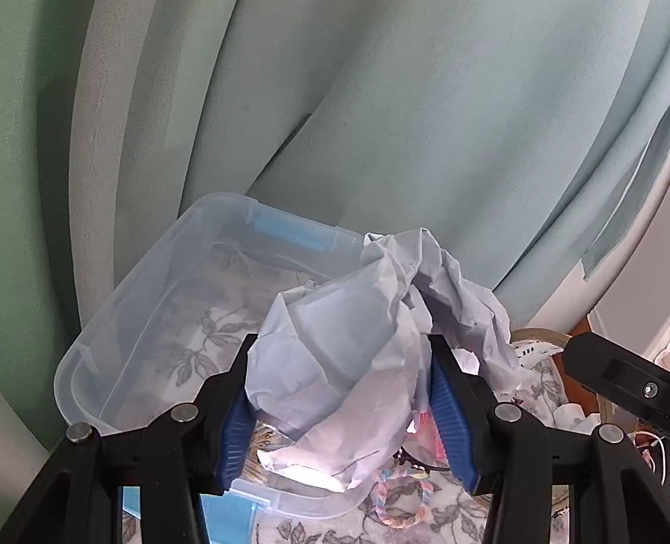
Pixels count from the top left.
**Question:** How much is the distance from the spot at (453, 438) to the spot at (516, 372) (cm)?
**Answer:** Roughly 5.3 cm.

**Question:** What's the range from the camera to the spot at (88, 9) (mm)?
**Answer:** I'd estimate 164 mm.

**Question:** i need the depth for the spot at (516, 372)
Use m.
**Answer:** Depth: 0.119 m.

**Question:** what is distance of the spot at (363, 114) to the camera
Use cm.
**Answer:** Roughly 37.2 cm.

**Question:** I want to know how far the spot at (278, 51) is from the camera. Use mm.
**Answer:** That's 326 mm.

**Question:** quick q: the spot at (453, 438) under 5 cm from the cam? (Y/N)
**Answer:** N.

